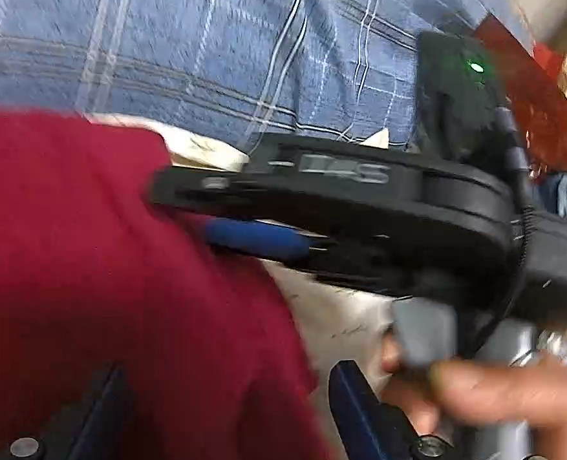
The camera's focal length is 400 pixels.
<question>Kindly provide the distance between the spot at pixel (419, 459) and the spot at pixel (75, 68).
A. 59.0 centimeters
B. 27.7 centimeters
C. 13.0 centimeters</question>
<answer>B</answer>
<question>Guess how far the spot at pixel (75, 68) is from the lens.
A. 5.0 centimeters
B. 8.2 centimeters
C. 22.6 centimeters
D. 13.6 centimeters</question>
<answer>C</answer>
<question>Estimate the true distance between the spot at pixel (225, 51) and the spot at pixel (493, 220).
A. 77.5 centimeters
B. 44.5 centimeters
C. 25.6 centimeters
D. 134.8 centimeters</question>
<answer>C</answer>
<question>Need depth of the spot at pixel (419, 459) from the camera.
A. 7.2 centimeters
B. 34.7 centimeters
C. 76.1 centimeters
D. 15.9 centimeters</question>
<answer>A</answer>
